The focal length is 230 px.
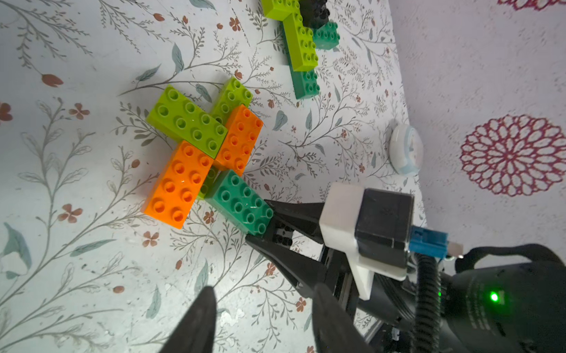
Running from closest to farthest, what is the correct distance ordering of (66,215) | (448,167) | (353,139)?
(66,215), (353,139), (448,167)

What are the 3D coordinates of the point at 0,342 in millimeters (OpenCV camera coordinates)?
(-185, 102, 142)

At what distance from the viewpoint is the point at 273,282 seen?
292 millimetres

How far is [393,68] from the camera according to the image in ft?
1.903

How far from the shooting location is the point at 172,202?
18.6 centimetres

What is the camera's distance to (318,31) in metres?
0.324

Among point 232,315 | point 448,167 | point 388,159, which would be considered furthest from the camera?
point 448,167

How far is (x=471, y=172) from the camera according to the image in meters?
0.613

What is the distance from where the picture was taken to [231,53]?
0.878ft

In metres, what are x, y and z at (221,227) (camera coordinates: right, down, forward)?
(-0.068, 0.051, 0.248)

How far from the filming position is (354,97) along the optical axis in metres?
0.444

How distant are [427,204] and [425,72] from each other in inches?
13.54

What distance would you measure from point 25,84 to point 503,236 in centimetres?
86.6

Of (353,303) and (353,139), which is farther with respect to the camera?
(353,139)

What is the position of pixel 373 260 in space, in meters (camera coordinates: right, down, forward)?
(0.049, 0.043, 0.132)

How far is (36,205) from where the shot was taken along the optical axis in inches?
6.12

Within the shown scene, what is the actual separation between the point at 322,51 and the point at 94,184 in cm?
36.4

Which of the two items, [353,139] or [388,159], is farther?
[388,159]

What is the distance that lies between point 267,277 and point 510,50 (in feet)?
2.169

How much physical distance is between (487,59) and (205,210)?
0.679 metres

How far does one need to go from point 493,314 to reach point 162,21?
1.141 feet

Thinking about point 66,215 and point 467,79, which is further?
point 467,79

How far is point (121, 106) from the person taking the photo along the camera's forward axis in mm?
192
